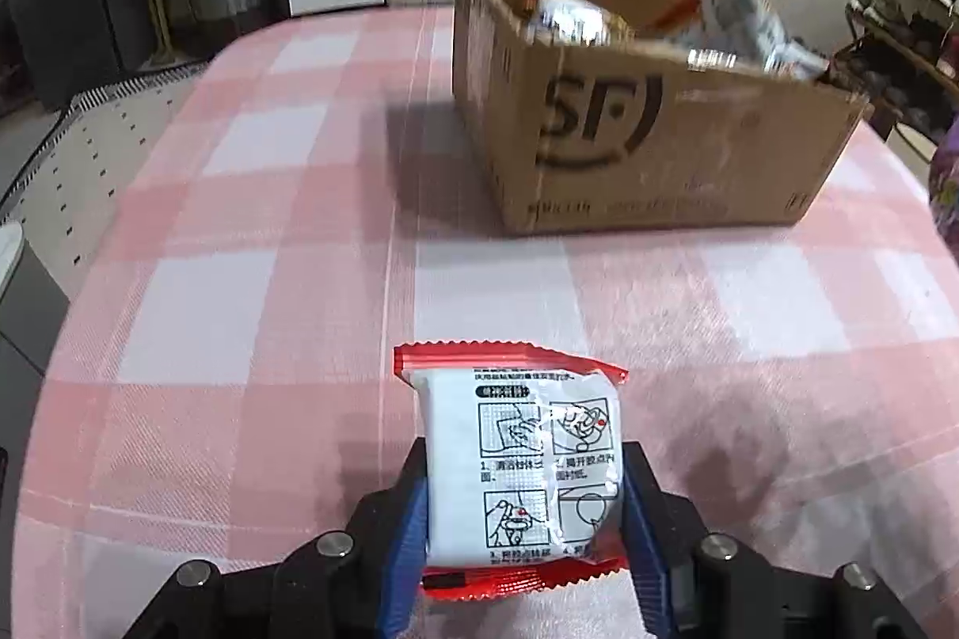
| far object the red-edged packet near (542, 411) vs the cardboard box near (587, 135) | the cardboard box |
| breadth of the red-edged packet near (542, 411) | 45 millimeters |
